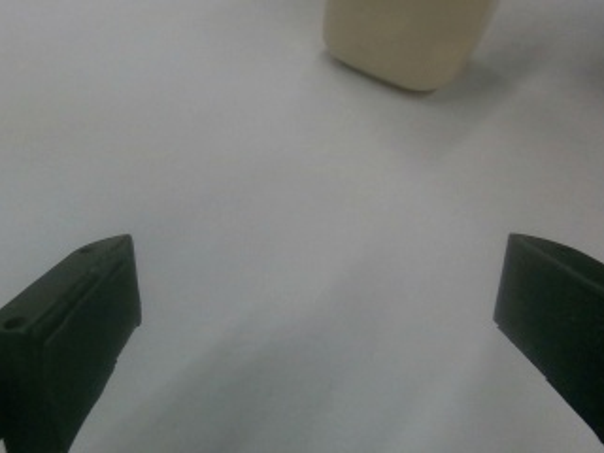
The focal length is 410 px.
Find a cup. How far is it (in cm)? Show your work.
Position in the image: (406, 44)
Edges: (325, 46), (474, 46)
Apparent span = 474 - 325 = 149 px
Real span ≈ 7.8 cm
Distance from the camera = focal length · real span / apparent span = 410 · 7.8 / 149 = 21.5 cm
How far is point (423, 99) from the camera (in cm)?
23.0
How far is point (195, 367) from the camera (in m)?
0.134
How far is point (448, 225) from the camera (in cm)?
17.6
